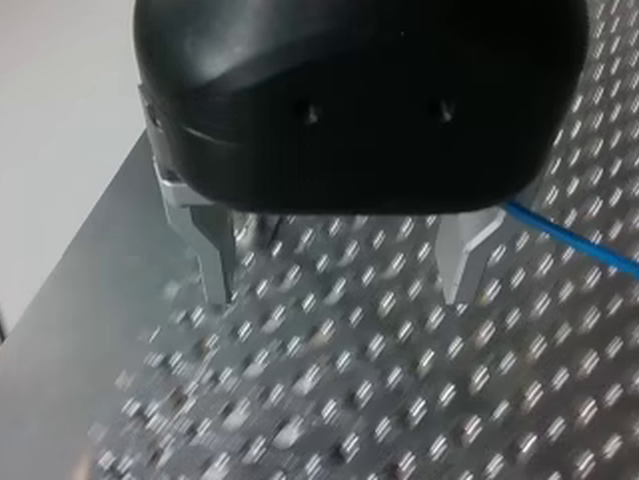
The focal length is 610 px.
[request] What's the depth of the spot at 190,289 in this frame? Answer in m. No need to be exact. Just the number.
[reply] 0.24
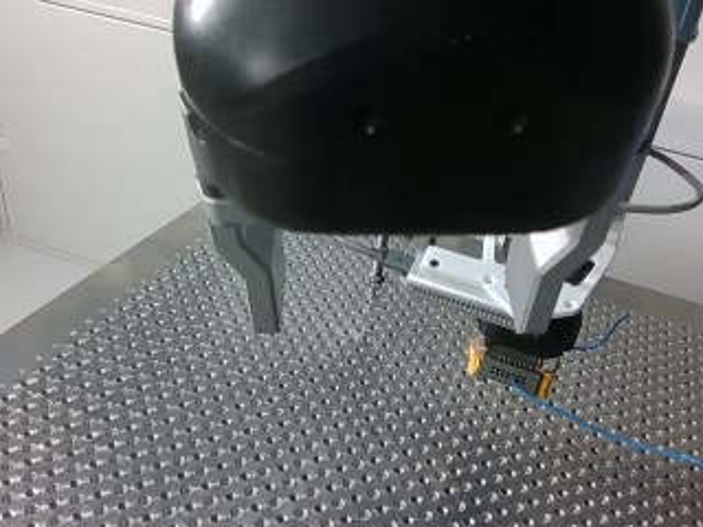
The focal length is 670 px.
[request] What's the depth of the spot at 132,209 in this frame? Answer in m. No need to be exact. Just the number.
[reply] 1.70
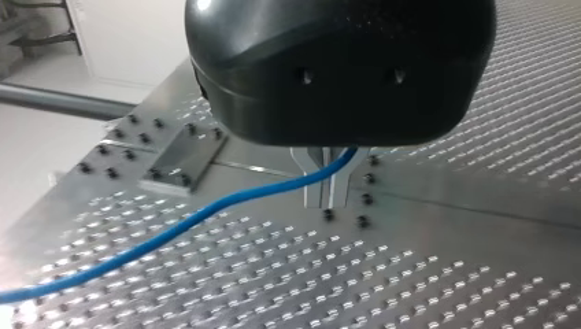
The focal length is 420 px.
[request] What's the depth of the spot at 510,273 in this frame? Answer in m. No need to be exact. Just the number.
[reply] 0.33
